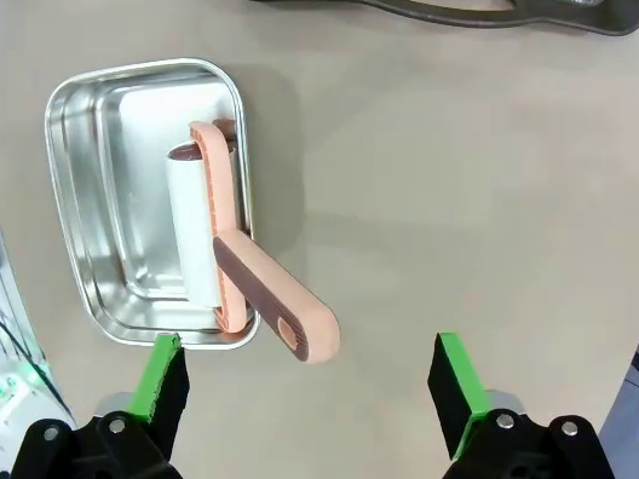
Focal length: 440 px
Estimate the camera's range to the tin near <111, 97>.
26.7 centimeters

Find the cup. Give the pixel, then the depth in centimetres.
No cup in view, so I can't say.

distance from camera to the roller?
25.8 centimeters

